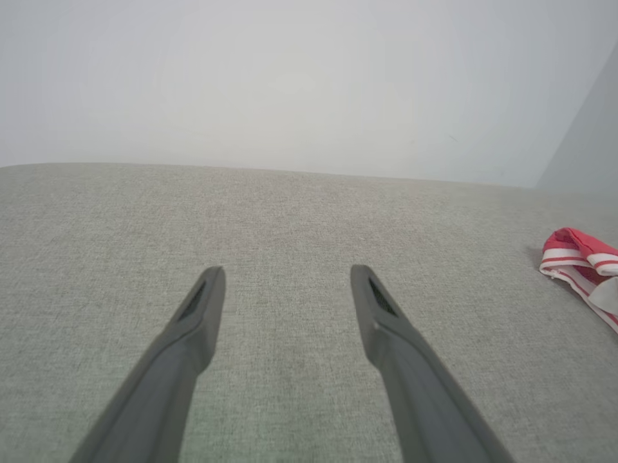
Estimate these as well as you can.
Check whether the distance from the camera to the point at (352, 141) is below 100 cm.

yes

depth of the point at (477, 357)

20 cm

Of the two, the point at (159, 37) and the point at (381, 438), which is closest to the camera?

the point at (381, 438)

